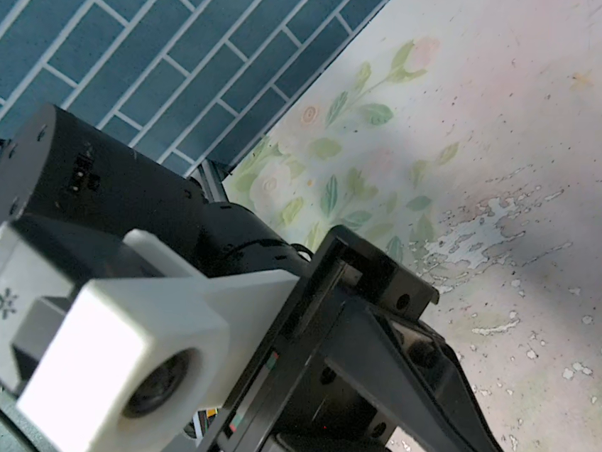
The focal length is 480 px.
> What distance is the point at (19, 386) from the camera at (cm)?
10.8
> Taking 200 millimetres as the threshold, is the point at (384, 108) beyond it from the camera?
yes
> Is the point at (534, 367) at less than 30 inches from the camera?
yes
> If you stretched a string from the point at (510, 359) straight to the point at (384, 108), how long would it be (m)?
0.310
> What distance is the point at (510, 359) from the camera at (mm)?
346
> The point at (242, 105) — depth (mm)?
718
